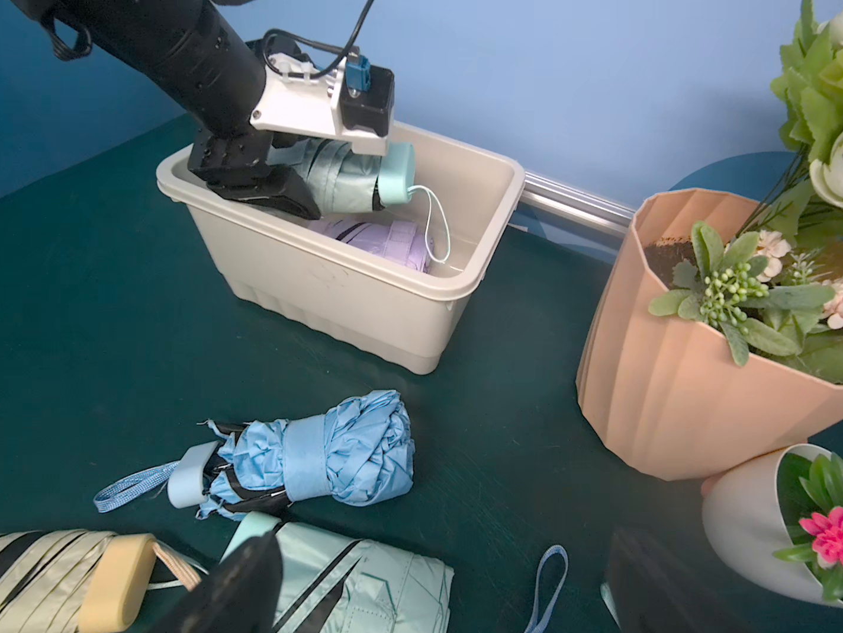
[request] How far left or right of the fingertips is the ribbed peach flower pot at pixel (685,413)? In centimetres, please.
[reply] Right by 18.1 cm.
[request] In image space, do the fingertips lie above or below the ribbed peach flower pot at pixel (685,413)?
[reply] Below.
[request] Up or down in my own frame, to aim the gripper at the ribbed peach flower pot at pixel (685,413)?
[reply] Down.
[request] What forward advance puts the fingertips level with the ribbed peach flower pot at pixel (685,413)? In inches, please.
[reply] 7.1 in.
